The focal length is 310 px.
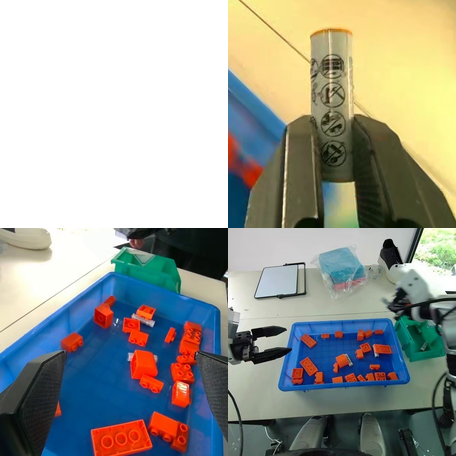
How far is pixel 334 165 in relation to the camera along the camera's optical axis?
0.091m

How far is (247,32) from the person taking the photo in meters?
0.270

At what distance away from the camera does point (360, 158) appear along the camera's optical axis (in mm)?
84

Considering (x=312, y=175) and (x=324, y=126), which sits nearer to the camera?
(x=312, y=175)

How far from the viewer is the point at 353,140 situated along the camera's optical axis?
9.3 cm

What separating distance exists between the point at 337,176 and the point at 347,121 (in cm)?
1.7

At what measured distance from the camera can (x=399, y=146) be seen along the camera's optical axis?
0.256 feet

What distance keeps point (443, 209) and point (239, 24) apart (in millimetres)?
256

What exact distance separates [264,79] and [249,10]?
0.263 ft

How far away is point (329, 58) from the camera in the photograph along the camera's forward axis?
0.098 meters

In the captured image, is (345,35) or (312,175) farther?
(345,35)

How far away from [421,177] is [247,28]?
0.245m

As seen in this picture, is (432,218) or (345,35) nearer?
(432,218)

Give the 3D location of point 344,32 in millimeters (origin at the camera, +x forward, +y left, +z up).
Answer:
(101, -1, 27)

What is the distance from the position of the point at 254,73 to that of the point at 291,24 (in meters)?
0.072

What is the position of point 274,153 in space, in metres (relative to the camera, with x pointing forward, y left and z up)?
(0.076, 0.017, -0.010)

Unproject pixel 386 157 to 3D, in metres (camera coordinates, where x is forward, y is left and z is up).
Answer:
(0.073, -0.010, -0.010)

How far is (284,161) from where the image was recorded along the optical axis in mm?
71

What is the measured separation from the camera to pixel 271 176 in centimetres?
6.8

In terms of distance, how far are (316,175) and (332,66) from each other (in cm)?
4.2

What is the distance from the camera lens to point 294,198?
6.1 cm
